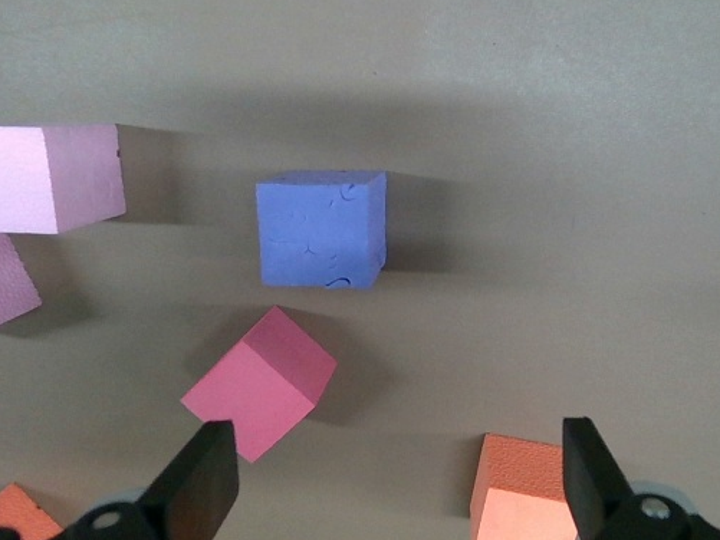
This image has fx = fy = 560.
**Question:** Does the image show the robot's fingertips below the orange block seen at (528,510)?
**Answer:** No.

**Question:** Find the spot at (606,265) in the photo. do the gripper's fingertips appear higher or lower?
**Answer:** The gripper's fingertips are lower in the photo.

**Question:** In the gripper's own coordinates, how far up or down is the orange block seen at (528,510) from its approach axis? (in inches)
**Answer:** It's 5.2 in down.

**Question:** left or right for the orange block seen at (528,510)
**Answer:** It's right for the orange block seen at (528,510).

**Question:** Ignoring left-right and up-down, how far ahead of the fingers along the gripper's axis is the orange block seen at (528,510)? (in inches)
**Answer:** 6.2 in ahead.

